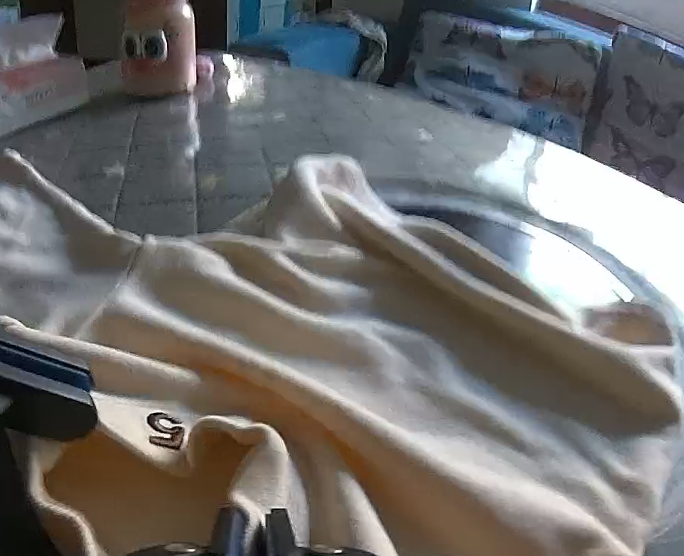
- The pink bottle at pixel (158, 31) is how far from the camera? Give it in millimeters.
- 524 mm
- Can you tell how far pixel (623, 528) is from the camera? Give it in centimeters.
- 19.4 cm
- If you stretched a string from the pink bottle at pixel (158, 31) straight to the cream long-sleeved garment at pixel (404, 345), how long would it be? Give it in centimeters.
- 43.6 cm
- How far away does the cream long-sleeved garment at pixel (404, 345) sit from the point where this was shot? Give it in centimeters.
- 27.1 cm
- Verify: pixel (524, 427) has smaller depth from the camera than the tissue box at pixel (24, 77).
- Yes
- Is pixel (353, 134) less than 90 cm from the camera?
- Yes
